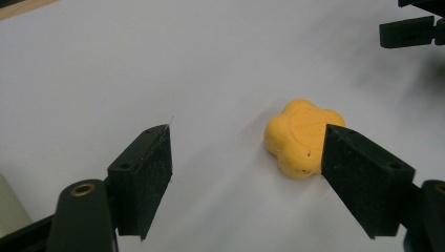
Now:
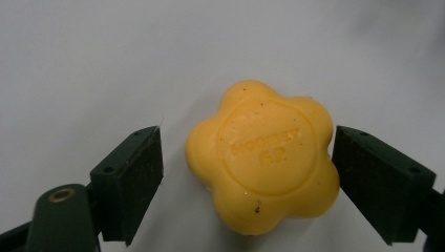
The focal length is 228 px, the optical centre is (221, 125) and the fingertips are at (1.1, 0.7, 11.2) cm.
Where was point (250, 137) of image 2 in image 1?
[304, 123]
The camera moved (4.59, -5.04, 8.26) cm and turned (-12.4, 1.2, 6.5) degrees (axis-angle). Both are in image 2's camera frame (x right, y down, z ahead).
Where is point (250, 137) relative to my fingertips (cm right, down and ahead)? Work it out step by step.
In image 1: (304, 123)
Lens distortion: small
Corrected for the turn = (304, 123) rotated by (12.4, -1.2, -6.5) degrees = (297, 64)
Shift in y = 64 − 137 = -73 px
Pixels from centre = 64 − 125 = -61 px
Depth = (focal length × move down − pixels from centre × move ahead) / shift = (228 × (-5.04) − (-61) × 8.26) / (-73) = (-1149.12 − (-503.86)) / (-73) = -645.26 / (-73) = 8.8 cm
Right of the camera = (x − centre x) × depth / focal length = (250 − 221) × 8.8 / 228 = 1.1 cm
Down from the camera = (y − centre y) × depth / focal length = (137 − 125) × 8.8 / 228 = 0.5 cm
From the fingertips = (right, down, depth) − fingertips = (1.1, 0.5, 8.8) − (1.1, 0.7, 11.2) = (0.0, -0.2, -2.4) cm
If I closed now, would that point be between the fingertips? yes
